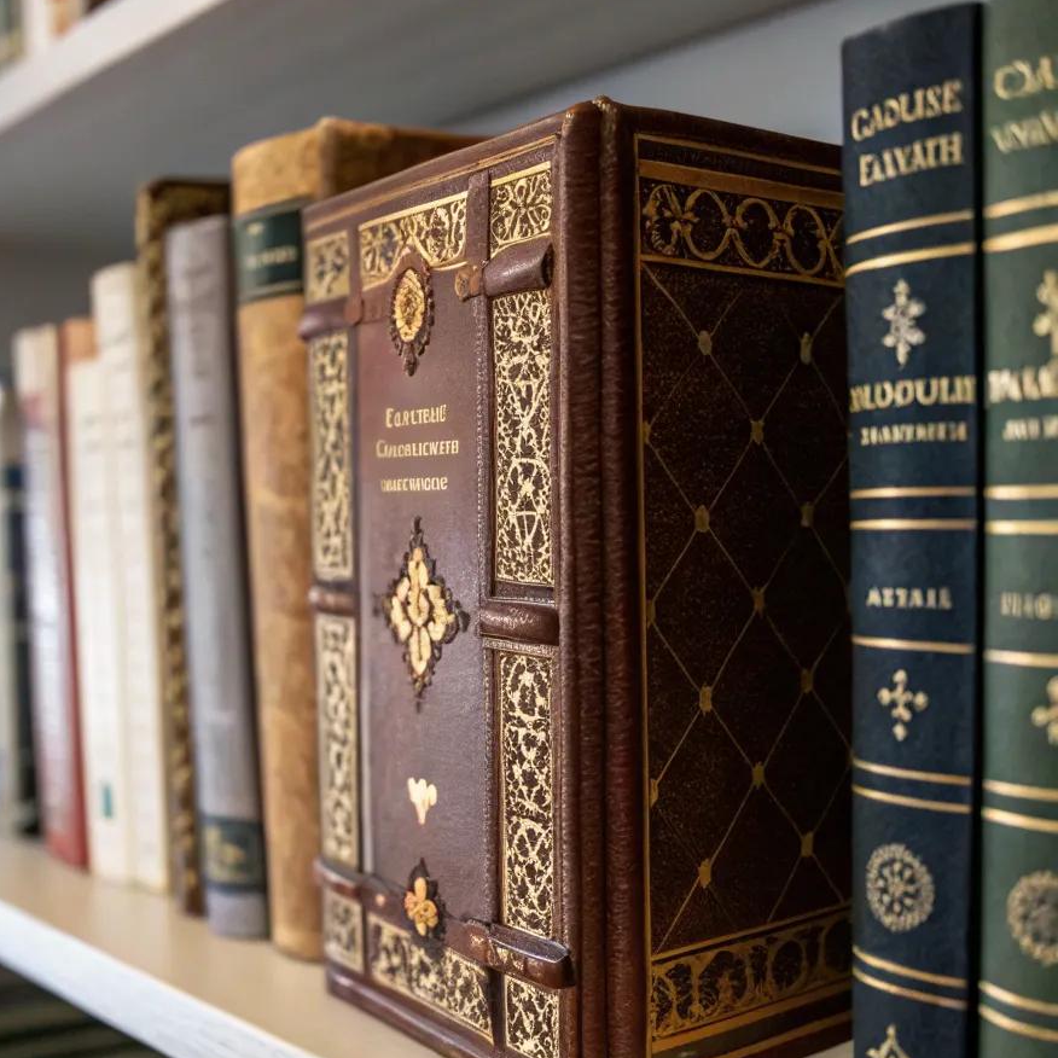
Along the camera's viewing axis, how much farther is the gray book at (215,577) than the hardcover book at (908,581) (cm)? ~21.0 cm
Along the camera's viewing axis, how much farther is the white book at (137,564) than pixel (593,561) (cm)? ~23.7 cm
What's the straight distance from the white book at (137,564) over to the hardcover book at (908,581) (cm)? ~33.7 cm
For this image, determine the depth of pixel (923,558). (Unit: cm) ~44.6 cm
Let me know the depth of pixel (1015,86). (Unit: cm) ~42.8 cm
What is the depth value of pixel (506,506) (cm)? ~50.3 cm
